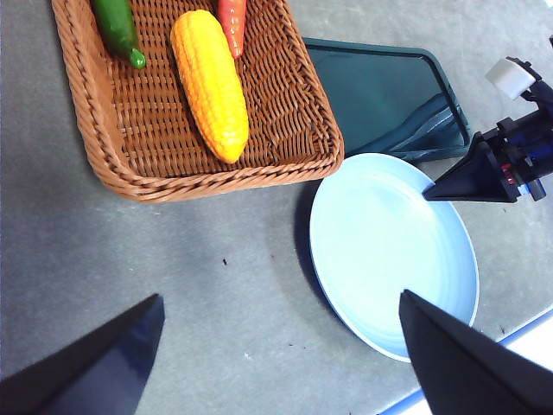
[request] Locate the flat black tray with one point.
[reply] (380,96)
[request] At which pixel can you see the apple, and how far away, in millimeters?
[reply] I can't see the apple here.
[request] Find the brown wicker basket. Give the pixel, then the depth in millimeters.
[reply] (294,104), 354 mm
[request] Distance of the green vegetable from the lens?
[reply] 310 mm
